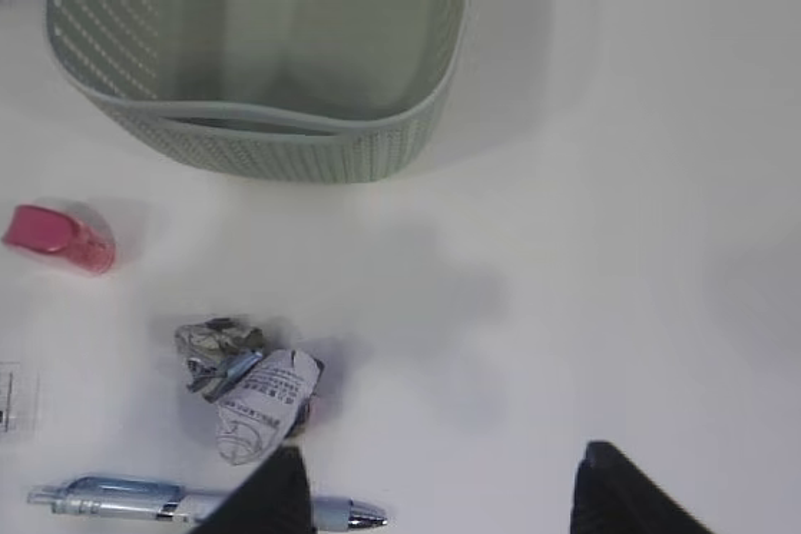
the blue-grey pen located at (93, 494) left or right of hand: left
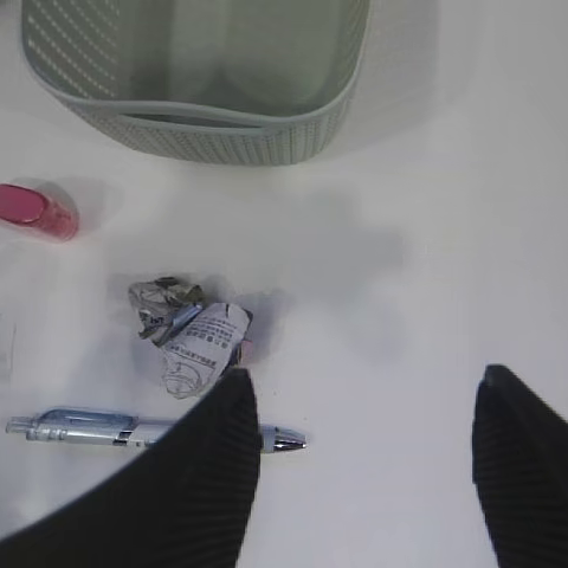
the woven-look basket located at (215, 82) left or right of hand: left
